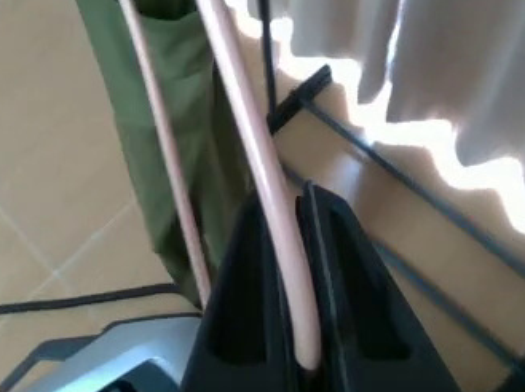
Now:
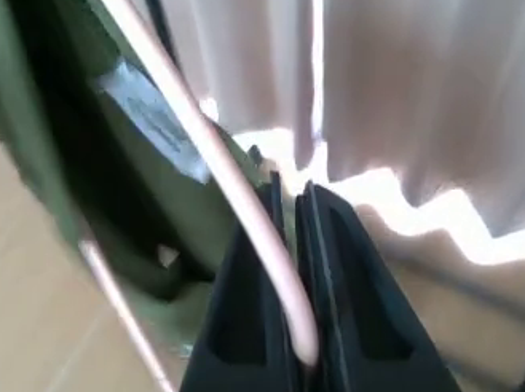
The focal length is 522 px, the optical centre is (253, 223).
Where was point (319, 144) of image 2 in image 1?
[387, 81]
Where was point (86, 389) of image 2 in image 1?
[114, 256]
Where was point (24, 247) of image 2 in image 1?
[86, 117]
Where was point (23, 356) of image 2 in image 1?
[65, 214]
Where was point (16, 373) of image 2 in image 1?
[56, 228]
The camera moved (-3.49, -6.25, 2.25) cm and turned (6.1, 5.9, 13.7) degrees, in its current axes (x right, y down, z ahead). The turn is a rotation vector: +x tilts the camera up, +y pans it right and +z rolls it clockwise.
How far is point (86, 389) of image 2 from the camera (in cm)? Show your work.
In image 1: (114, 256)
Lens distortion: small
With the camera's turn undone = (114, 256) rotated by (-6.1, -5.9, -13.7) degrees = (72, 354)
Disparity in y = 354 − 389 = -35 px
Pixels from centre = 354 − 223 = 131 px
Depth = (focal length × move down − pixels from centre × move ahead) ÷ disparity = (522 × (-6.25) − 131 × 2.25) ÷ (-35) = (-3262.5 − 294.75) ÷ (-35) = -3557.25 ÷ (-35) = 101.6 cm
